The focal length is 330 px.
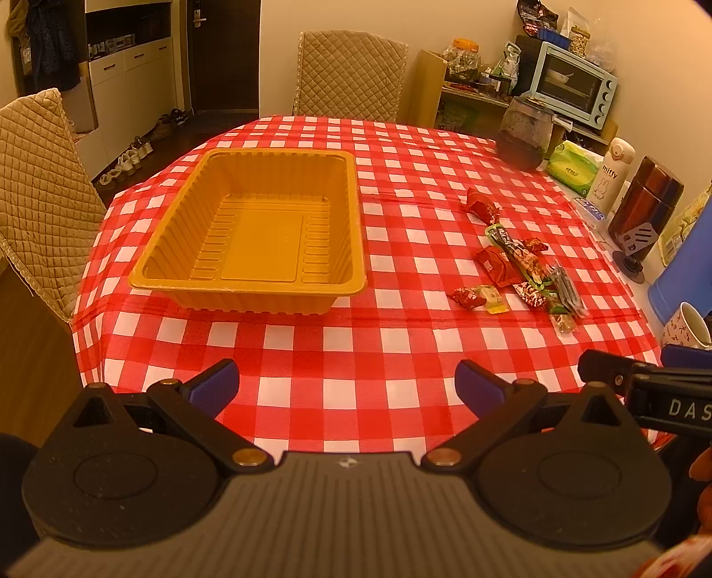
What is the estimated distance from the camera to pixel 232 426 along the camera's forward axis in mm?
236

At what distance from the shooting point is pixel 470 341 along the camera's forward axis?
0.318m

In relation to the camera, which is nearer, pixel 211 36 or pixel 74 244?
pixel 74 244

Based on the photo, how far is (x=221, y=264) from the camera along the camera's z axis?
0.362 m

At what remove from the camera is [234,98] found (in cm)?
276.2

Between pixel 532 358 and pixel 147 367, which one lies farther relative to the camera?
pixel 532 358

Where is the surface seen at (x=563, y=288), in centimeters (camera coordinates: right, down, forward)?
(27.6, 1.0, 35.9)

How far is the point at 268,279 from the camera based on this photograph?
352 mm

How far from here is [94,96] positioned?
1.419m

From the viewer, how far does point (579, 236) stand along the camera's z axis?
49.1 cm

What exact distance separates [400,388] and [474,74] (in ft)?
4.435

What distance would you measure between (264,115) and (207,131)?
1.391m

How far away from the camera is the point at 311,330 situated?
12.23 inches

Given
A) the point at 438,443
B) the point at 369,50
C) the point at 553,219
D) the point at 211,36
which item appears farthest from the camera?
the point at 211,36

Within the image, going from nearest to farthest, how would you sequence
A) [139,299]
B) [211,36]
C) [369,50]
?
[139,299] < [369,50] < [211,36]

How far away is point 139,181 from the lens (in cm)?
186.5

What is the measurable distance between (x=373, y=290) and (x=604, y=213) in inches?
23.76

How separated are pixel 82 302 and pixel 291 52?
1393 millimetres

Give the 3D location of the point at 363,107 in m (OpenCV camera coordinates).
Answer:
(0.067, -0.704, 1.216)

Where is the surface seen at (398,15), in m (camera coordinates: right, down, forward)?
(0.226, -1.160, 1.094)

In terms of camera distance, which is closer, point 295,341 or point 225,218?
point 295,341

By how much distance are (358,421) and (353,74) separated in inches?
50.16

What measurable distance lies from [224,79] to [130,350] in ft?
10.642
